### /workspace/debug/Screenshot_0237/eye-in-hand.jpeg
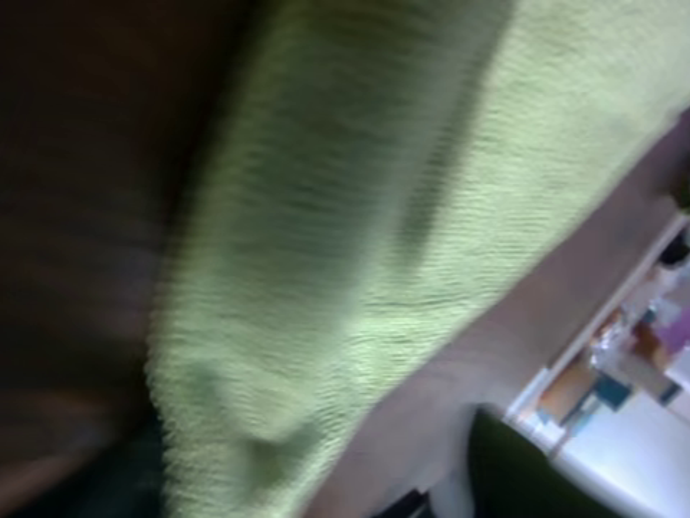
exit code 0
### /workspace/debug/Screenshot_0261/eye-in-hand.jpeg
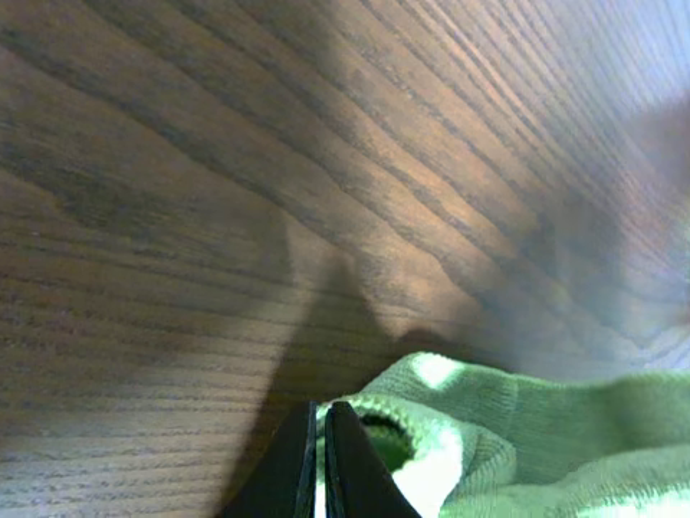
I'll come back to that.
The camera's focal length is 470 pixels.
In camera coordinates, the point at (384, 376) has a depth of 15.8 centimetres.
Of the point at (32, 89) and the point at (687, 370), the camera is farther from the point at (687, 370).
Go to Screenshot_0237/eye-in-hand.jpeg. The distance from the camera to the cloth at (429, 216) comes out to 11.3 centimetres.
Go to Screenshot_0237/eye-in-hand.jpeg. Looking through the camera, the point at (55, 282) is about 6.0 centimetres away.
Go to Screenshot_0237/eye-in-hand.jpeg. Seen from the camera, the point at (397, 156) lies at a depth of 8.5 centimetres.
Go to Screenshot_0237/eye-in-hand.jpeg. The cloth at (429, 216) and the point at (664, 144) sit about 30.1 centimetres from each other.
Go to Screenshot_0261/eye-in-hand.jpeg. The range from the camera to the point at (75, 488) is 9.6 centimetres.
